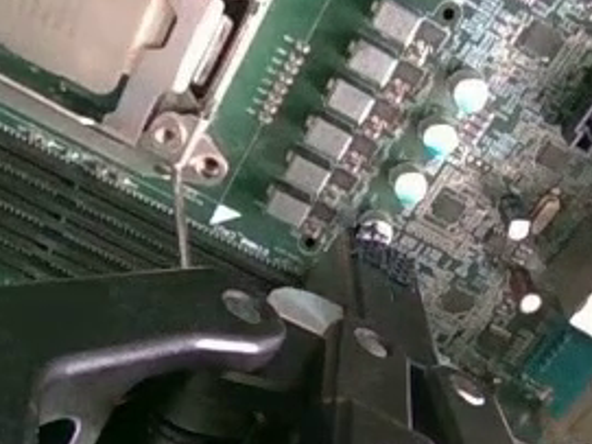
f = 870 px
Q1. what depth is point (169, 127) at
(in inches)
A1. About 8.3 inches from the camera.

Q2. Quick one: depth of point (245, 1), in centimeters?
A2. 20.3 centimeters or so.

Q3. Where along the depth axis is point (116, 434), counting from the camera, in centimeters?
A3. It's roughly 10.8 centimeters from the lens.

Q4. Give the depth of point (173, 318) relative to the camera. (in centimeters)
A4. Looks like 10.6 centimeters.

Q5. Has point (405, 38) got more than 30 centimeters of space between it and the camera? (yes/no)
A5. No

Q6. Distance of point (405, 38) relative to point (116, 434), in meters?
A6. The distance is about 0.124 meters.

